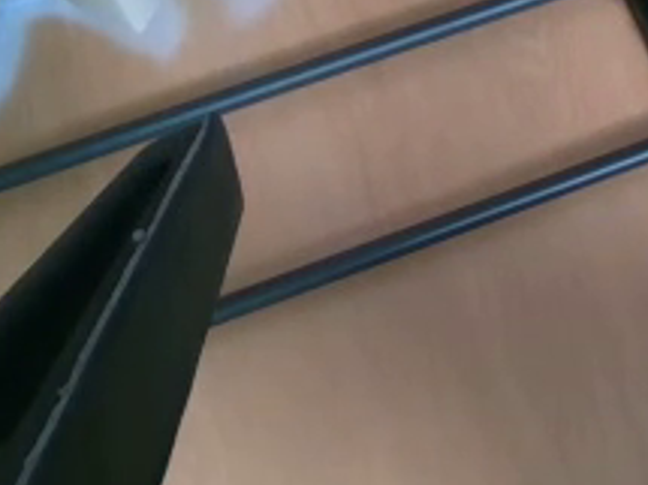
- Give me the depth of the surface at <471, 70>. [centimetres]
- about 82.9 centimetres
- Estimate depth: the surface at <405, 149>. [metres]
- about 0.819 metres
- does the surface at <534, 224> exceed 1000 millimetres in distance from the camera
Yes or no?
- no
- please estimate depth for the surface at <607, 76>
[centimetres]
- about 80.6 centimetres
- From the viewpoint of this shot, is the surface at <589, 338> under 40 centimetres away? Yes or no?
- no
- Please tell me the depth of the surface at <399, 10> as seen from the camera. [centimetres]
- about 86.1 centimetres
